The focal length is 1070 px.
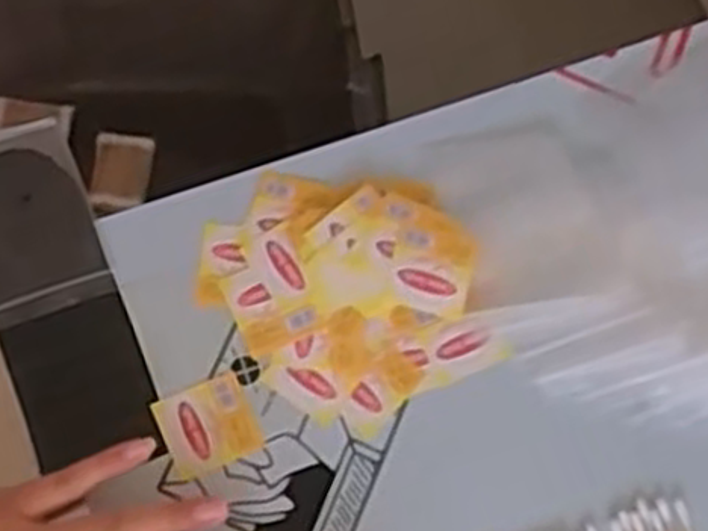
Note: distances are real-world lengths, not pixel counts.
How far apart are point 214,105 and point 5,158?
1.789 feet

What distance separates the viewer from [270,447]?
19.68 inches

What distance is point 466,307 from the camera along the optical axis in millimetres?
533

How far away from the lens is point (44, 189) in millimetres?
510

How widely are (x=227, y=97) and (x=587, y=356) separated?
59.3cm

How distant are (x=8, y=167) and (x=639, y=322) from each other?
12.30 inches

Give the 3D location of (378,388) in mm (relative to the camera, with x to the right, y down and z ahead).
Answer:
(11, 58, 518)

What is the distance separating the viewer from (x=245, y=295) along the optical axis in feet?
1.697

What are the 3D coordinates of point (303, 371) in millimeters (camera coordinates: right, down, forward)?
(-25, 51, 513)

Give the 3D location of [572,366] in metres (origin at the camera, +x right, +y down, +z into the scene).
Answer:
(0.101, 0.049, 0.534)

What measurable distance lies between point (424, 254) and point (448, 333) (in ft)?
0.130

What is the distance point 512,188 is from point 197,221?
156 mm

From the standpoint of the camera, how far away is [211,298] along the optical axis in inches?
20.34

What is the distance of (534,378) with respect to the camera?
1.754 ft

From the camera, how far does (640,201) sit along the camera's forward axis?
565 millimetres

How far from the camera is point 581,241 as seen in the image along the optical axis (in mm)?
548

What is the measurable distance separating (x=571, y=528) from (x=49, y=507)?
23.7 cm

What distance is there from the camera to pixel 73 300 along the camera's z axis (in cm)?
50.0
